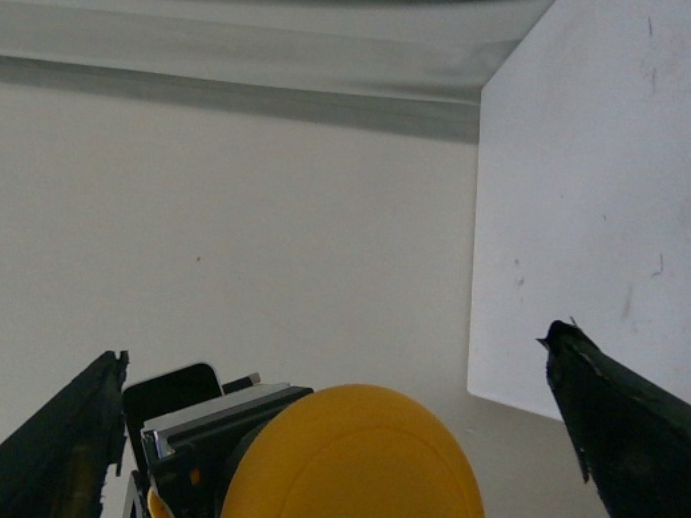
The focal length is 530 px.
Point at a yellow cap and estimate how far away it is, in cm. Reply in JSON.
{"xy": [356, 466], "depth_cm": 7.4}
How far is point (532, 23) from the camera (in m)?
0.64
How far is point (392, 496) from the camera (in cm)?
7.4
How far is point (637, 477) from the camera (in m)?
0.08
